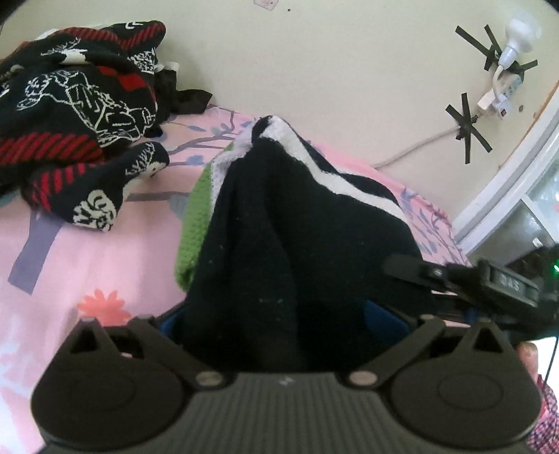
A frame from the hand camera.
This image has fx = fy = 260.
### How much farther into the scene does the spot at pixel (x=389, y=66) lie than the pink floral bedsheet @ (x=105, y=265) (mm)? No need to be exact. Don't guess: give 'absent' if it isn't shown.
234 millimeters

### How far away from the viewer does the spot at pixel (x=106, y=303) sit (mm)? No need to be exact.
118 millimeters

